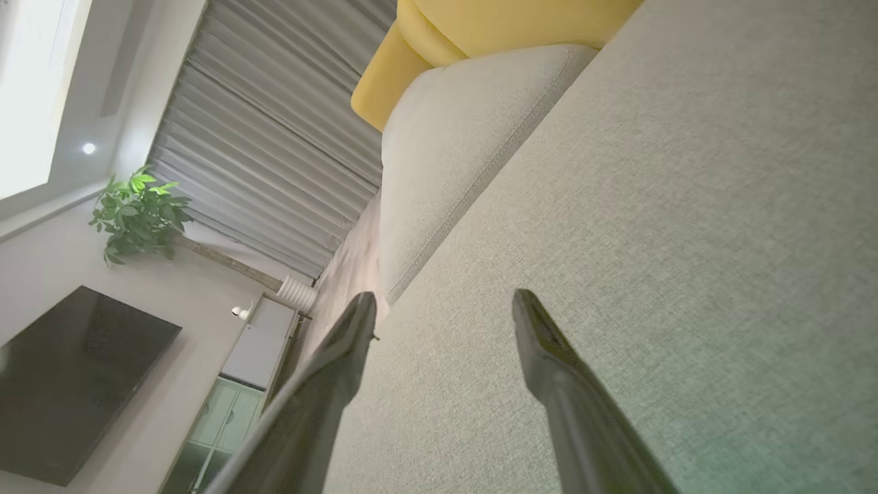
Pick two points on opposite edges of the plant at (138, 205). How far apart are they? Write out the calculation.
Real size: about 69.4 cm
Edge pixels: (135, 172), (144, 252)
Size in pixels = sqrt((144 - 135)^2 + (252 - 172)^2) = 81 px
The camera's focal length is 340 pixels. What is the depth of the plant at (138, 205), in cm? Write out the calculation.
Distance from the camera = focal length * real size / size in pixels = 340 * 69.4 / 81 = 291.3 cm
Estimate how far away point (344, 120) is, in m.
3.328
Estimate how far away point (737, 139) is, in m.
0.157
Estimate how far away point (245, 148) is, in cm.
334.5
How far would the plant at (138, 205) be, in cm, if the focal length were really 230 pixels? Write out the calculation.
Distance from the camera = focal length * real size / size in pixels = 230 * 69.4 / 81 = 197.1 cm
